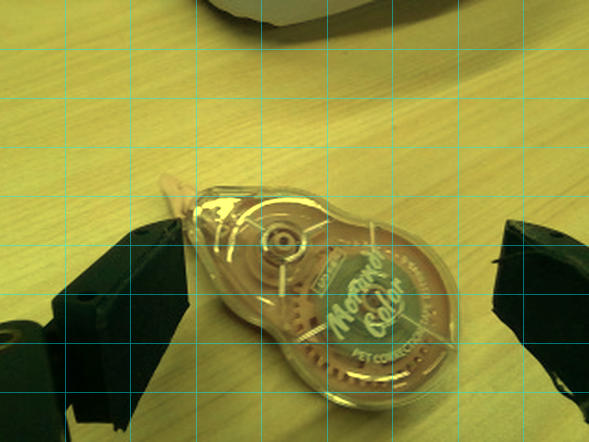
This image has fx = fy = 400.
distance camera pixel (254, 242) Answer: About 4.5 in.
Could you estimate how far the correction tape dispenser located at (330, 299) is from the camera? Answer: The depth is 4.3 in.
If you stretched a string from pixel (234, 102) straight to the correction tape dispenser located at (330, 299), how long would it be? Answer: 3.3 in
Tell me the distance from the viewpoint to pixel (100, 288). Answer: It's 2.6 in away.
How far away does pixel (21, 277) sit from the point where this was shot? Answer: Its depth is about 4.4 in.
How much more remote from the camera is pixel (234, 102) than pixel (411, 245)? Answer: 1.2 in.
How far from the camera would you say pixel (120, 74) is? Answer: Pixel (120, 74) sits about 5.8 in away.
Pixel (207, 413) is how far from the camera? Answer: About 4.1 in from the camera.
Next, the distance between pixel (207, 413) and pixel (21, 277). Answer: Roughly 2.5 in in a straight line.
